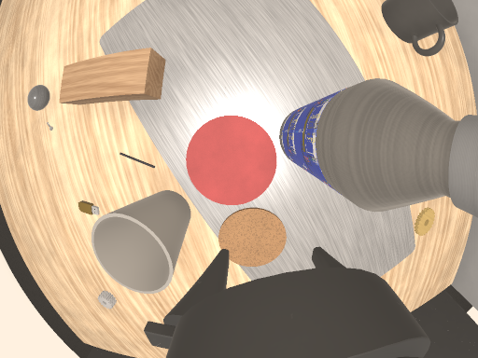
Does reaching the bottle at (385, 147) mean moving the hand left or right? Right
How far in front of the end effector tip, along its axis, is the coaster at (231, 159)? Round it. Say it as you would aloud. Twelve centimetres
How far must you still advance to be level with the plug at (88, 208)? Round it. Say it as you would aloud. Twelve centimetres
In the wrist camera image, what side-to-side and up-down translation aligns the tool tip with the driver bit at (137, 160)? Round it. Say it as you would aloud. Fifteen centimetres to the left, four centimetres up
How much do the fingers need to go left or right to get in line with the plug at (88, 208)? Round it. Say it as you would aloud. Twenty-five centimetres to the left
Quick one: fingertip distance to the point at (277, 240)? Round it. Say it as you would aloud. Thirteen centimetres
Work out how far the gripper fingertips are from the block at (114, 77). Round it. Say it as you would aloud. Twenty-two centimetres
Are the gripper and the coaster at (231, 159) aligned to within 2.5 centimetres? No
